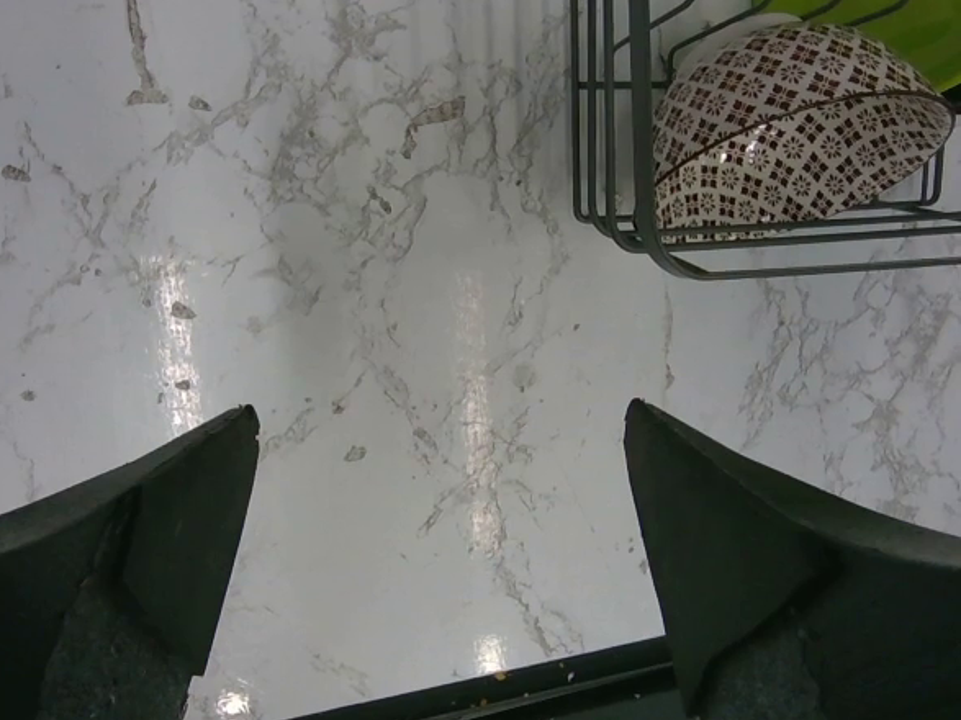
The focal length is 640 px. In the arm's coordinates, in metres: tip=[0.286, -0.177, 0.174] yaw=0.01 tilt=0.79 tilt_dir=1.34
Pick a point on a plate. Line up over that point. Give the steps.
Plate: at (922, 30)
Going straight down, the gripper lands at: (363, 339)
Offset right in the picture ≈ 0.207 m
Offset up in the picture ≈ 0.125 m
Picture right, in the arm's axes = (cos(yaw), sin(yaw)) = (cos(0.01), sin(0.01)) = (1.000, 0.010)
Picture up, in the arm's axes = (-sin(yaw), cos(yaw)) = (-0.010, 1.000)
Move = offset right × picture right + offset up × picture up = 0.207 × (1.000, 0.010) + 0.125 × (-0.010, 1.000) = (0.206, 0.127) m
Target = tip + move = (0.286, -0.177) + (0.206, 0.127) = (0.492, -0.050) m
Distance to move = √(0.206² + 0.127²) = 0.242 m
Lined up before moving (within 0.02 m)? 0.242 ≥ 0.02, so no
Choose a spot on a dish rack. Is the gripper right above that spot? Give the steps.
Dish rack: at (901, 226)
Going straight down, the gripper lands at: (363, 339)
Offset right in the picture ≈ 0.306 m
Offset up in the picture ≈ 0.056 m
Picture right, in the arm's axes = (cos(yaw), sin(yaw)) = (cos(0.01), sin(0.01)) = (1.000, 0.010)
Picture up, in the arm's axes = (-sin(yaw), cos(yaw)) = (-0.010, 1.000)
Move = offset right × picture right + offset up × picture up = 0.306 × (1.000, 0.010) + 0.056 × (-0.010, 1.000) = (0.305, 0.059) m
Target = tip + move = (0.286, -0.177) + (0.305, 0.059) = (0.591, -0.118) m
Distance to move = √(0.305² + 0.059²) = 0.311 m
Lined up (within 0.02 m)? 0.311 ≥ 0.02, so no
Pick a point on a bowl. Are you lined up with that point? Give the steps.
Bowl: at (842, 125)
Going straight down, the gripper lands at: (363, 339)
Offset right in the picture ≈ 0.201 m
Offset up in the picture ≈ 0.095 m
Picture right, in the arm's axes = (cos(yaw), sin(yaw)) = (cos(0.01), sin(0.01)) = (1.000, 0.010)
Picture up, in the arm's axes = (-sin(yaw), cos(yaw)) = (-0.010, 1.000)
Move = offset right × picture right + offset up × picture up = 0.201 × (1.000, 0.010) + 0.095 × (-0.010, 1.000) = (0.200, 0.097) m
Target = tip + move = (0.286, -0.177) + (0.200, 0.097) = (0.486, -0.080) m
Distance to move = √(0.200² + 0.097²) = 0.222 m
Lined up (within 0.02 m)? 0.222 ≥ 0.02, so no
